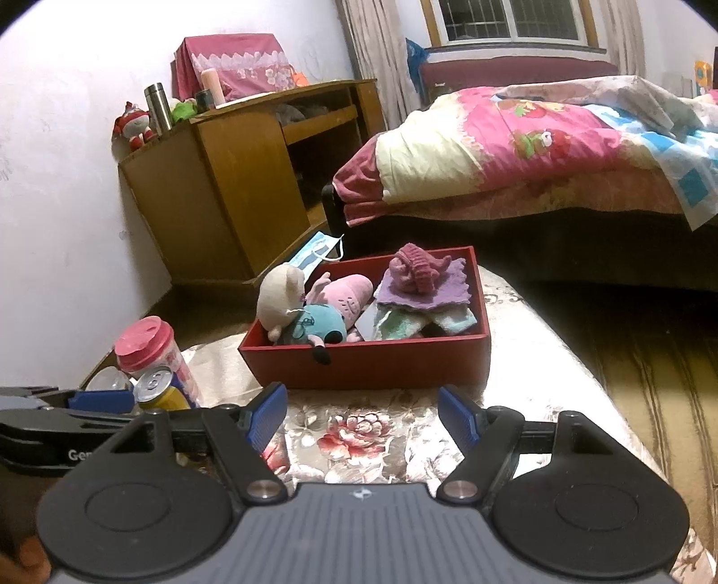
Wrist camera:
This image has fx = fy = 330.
Input: Is it the case that the point at (384, 283) is closer to the camera than the point at (306, 113)?
Output: yes
Input: If I'm looking through this camera, how far away is the point at (344, 190) in inches?
Output: 24.6
Input: For this image, determine the depth of the point at (354, 107). (Unit: inches)
Output: 55.1
Input: Give the depth of the point at (352, 300) relative to the camera. (Unit: inches)
Output: 17.3
Input: Which is the far one, the point at (260, 39) or the point at (137, 346)?
Output: point at (260, 39)
